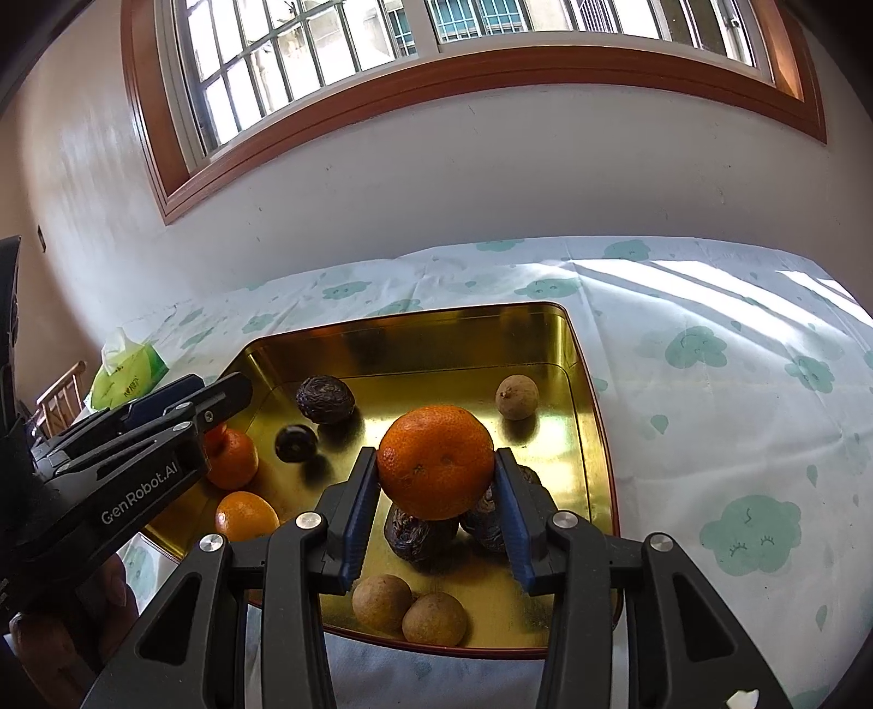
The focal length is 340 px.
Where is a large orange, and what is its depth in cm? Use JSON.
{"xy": [435, 458], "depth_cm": 10.2}
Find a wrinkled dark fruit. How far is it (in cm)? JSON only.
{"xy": [416, 540], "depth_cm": 12.2}
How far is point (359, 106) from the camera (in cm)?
40.6
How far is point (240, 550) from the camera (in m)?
0.066
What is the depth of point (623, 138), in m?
0.352
